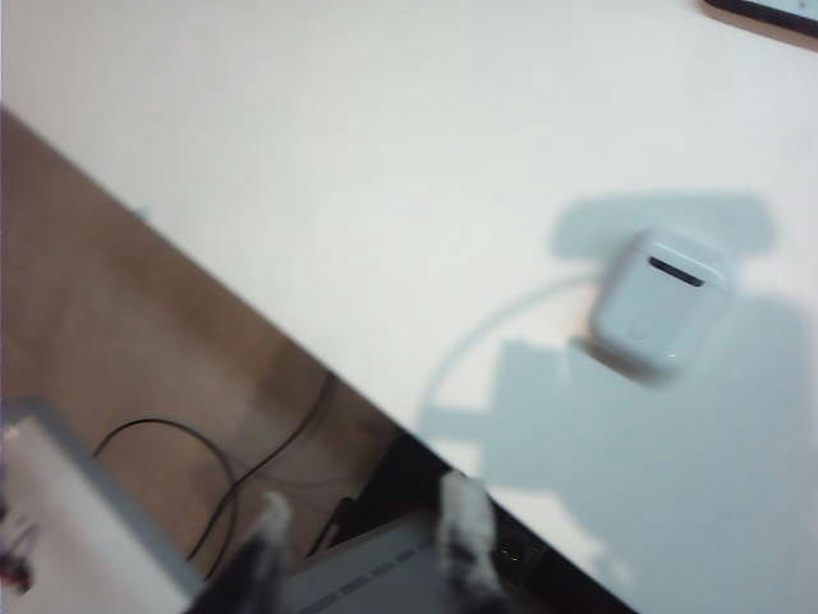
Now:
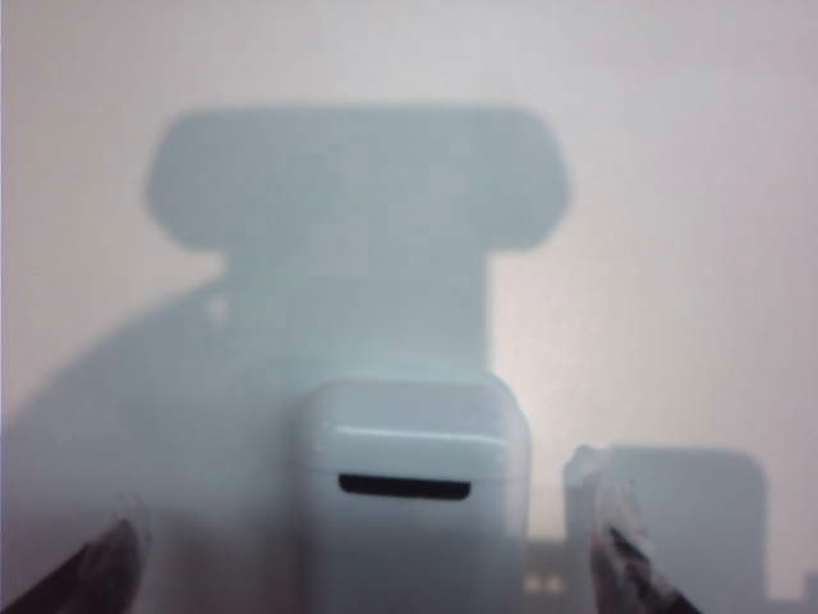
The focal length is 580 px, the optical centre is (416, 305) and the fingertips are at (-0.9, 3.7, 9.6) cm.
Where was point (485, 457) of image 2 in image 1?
[713, 276]
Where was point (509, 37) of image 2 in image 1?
out of view
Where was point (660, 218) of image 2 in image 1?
out of view
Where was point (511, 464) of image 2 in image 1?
[723, 286]
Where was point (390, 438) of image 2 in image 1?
[677, 253]
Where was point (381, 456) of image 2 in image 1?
[670, 257]
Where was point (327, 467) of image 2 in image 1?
[647, 252]
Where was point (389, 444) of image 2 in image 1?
[675, 255]
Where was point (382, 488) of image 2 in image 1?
[664, 269]
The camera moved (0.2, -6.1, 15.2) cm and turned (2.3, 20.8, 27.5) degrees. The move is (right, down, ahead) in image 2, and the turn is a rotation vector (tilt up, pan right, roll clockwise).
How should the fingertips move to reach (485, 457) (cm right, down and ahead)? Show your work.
Match in image 1: (713, 276)
Lens distortion: small
Without the rotation = (713, 276) rotated by (-2.3, -20.8, -27.5) degrees = (451, 227)
Shift in y = 227 − 457 = -230 px
Pixels from centre = 227 − 305 = -78 px
Depth = (focal length × move down − pixels from centre × move ahead) / shift = (580 × (-6.1) − (-78) × 15.2) / (-230) = (-3538 − (-1185.6)) / (-230) = -2352.4 / (-230) = 10.2 cm
Right of the camera = (x − centre x) × depth / focal length = (485 − 416) × 10.2 / 580 = 1.2 cm
Down from the camera = (y − centre y) × depth / focal length = (457 − 305) × 10.2 / 580 = 2.7 cm
Offset = (right, down, depth) − fingertips = (1.2, 2.7, 10.2) − (-0.9, 3.7, 9.6) = (2.1, -1.0, 0.6) cm
Between the fingers? maybe
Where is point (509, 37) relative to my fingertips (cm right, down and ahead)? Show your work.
Match in image 1: out of view, so can't triangulate
Depth by eye ≈ 11.4 cm
Right of the camera = (x − centre x) × depth / focal length = (509 − 416) × 11.4 / 580 = 1.8 cm
Down from the camera = (y − centre y) × depth / focal length = (37 − 305) × 11.4 / 580 = -5.3 cm
Offset = (right, down, depth) − fingertips = (1.8, -5.3, 11.4) − (-0.9, 3.7, 9.6) = (2.7, -9.0, 1.8) cm
Between the fingers? no
